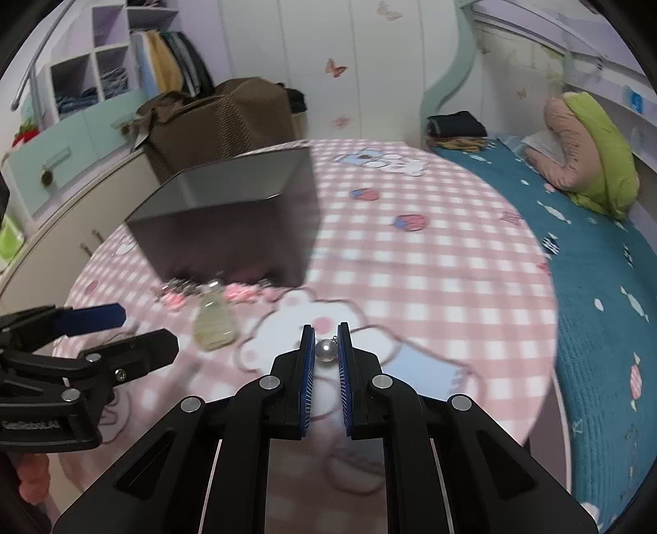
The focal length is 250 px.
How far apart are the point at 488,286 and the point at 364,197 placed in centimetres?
15.3

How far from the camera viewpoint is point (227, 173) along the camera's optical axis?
0.17 metres

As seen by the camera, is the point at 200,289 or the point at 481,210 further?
the point at 481,210

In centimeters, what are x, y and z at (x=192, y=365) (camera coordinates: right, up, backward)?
(-8.2, -5.7, -13.4)

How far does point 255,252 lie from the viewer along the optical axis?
15.6 cm

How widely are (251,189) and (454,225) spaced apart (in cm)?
16.9

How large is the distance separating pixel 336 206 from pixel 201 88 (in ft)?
4.70

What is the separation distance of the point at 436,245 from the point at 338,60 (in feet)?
4.89

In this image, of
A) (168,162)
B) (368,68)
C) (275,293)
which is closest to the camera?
(275,293)

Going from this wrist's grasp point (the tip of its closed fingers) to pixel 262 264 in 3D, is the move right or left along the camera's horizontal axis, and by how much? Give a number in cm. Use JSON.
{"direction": "left", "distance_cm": 4.2}

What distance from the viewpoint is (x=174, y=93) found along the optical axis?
2.692 feet

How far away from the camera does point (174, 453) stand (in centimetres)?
4.5

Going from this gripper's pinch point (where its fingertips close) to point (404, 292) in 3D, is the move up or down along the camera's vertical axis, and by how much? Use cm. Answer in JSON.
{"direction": "up", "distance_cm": 2.4}

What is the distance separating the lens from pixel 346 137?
143.3 centimetres

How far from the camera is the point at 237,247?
0.507 feet

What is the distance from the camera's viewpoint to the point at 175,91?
0.82 metres

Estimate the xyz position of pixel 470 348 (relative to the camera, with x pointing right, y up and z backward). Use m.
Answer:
(0.081, -0.042, -0.120)

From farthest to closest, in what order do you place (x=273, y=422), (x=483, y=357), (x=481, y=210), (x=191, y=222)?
(x=481, y=210), (x=191, y=222), (x=483, y=357), (x=273, y=422)

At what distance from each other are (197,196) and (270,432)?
0.495 feet

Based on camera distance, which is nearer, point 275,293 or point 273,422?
point 273,422

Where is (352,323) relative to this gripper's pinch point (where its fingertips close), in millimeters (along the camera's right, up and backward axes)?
(15, 7, -17)

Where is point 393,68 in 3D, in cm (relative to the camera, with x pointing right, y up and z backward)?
(39.2, 118.1, -107.2)

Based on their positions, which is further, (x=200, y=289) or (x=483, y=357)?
(x=200, y=289)

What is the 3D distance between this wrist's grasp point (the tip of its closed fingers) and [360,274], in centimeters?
6.1

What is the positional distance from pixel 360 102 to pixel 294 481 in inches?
64.22

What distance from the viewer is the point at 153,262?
0.18m

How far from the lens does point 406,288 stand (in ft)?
0.52
